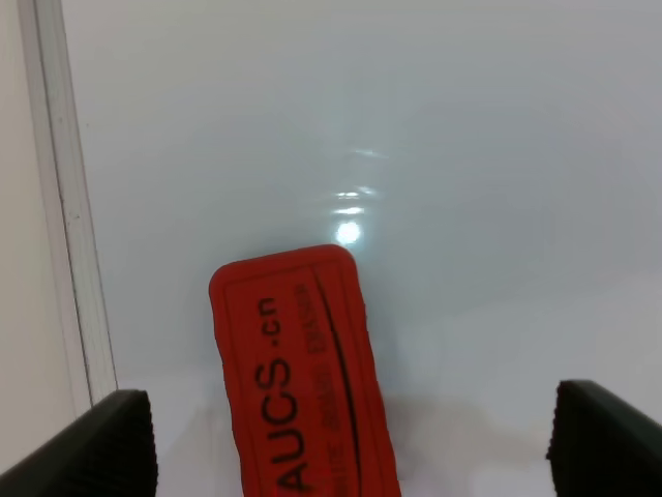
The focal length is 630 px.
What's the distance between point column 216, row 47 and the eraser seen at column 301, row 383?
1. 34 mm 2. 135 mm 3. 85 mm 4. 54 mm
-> 2
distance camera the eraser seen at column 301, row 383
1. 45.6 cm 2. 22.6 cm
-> 2
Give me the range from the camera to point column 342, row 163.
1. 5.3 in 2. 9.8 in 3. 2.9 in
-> 2
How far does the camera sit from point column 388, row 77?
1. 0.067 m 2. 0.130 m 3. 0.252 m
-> 3
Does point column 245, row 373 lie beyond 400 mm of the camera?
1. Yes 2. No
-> 2
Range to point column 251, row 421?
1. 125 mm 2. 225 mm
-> 2
